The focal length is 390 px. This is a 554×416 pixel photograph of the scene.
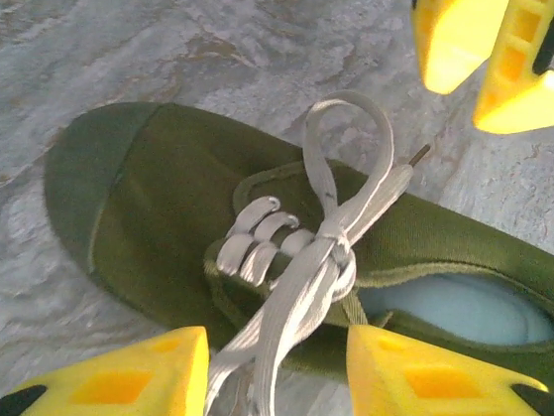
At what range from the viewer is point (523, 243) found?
160 millimetres

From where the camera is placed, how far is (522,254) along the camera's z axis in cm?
15.6

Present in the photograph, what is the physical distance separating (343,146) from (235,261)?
0.108 meters

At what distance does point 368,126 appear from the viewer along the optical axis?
9.02 inches

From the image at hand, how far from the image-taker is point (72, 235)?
166 millimetres

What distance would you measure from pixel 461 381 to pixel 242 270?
0.092 meters

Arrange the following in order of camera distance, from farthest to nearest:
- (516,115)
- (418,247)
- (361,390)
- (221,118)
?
(221,118) > (418,247) > (516,115) > (361,390)

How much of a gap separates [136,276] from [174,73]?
0.436 feet

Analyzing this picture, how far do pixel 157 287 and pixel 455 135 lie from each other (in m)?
0.186

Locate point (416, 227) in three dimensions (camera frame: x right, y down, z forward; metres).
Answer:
(0.055, 0.008, 0.155)

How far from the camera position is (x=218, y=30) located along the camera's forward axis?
24.8 centimetres

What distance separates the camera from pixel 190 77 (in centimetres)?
23.5

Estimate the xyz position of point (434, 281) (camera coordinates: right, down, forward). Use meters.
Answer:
(0.067, 0.031, 0.166)

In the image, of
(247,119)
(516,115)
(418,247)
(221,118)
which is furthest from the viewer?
(247,119)

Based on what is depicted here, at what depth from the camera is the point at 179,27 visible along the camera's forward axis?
0.248m

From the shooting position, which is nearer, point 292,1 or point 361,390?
point 361,390

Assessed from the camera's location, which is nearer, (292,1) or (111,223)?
(111,223)

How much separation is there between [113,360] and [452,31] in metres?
0.167

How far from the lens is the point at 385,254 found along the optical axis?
151 millimetres

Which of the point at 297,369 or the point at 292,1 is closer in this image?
the point at 297,369

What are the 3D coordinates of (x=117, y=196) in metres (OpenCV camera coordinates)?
(-0.070, -0.005, 0.170)

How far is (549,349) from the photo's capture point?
0.505ft

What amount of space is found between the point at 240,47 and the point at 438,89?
12.8cm
